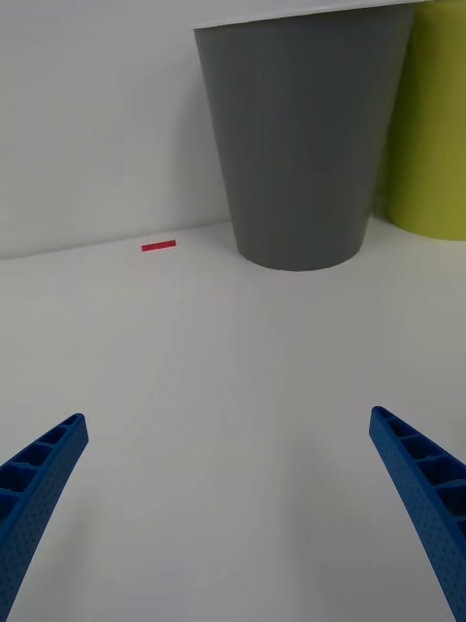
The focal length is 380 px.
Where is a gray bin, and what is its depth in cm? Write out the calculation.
Pixel: (300, 130)
Endpoints: (303, 16), (335, 264)
Size in the image = sqrt((335 - 303)**2 + (264 - 16)**2) = 250 px
True size ~ 22.7 cm
Depth = focal length * true size / size in the image = 380 * 22.7 / 250 = 34.5 cm
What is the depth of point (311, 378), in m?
0.288
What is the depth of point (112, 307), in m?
0.398
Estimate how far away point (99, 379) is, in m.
0.310
